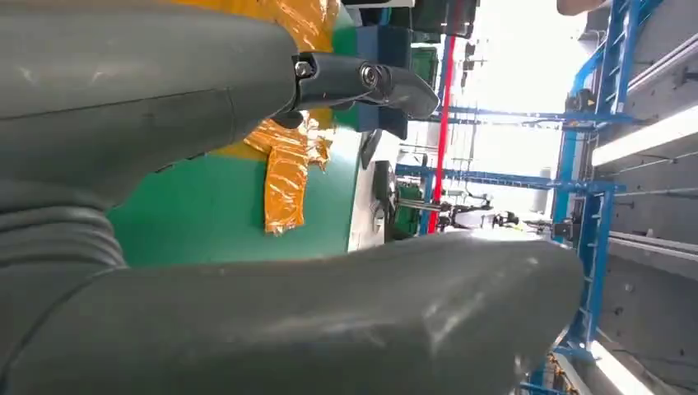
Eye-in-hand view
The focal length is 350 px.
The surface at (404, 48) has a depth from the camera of 81 centimeters.
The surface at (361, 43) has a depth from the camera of 84 centimeters.
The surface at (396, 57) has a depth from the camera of 82 centimeters.
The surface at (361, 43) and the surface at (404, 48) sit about 11 centimeters from each other.
